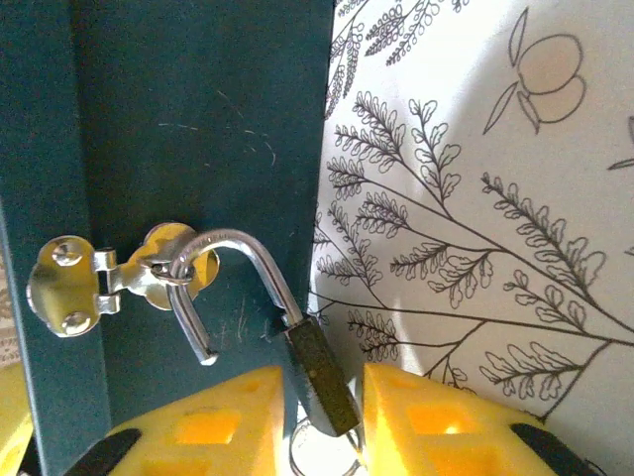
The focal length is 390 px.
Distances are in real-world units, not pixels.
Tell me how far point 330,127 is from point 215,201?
37 mm

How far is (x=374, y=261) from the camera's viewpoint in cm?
9.8

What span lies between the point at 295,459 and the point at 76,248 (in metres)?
0.110

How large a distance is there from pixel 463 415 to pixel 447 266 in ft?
0.093

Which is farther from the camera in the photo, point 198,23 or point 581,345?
point 198,23

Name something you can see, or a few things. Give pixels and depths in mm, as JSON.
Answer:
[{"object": "silvery shackle", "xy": [252, 256], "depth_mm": 95}, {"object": "blue tin", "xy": [198, 119], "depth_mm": 88}, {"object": "little hasp", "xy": [93, 284], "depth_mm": 80}, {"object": "padlock", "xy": [316, 355], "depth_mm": 94}]

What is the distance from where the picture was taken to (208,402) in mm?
73

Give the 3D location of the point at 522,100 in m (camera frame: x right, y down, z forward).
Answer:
(0.034, -0.023, 0.064)

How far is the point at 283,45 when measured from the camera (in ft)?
0.312

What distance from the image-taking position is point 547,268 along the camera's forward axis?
0.210 ft

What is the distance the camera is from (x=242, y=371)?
0.114m

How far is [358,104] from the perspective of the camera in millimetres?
96

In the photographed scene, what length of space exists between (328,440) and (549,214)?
0.324ft

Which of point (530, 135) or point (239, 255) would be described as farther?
point (239, 255)

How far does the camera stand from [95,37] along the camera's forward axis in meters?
0.072

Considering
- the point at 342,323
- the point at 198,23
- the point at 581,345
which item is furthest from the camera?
the point at 342,323

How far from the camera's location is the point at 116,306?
84 millimetres

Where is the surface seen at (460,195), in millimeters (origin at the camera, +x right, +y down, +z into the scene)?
(28, -8, 76)
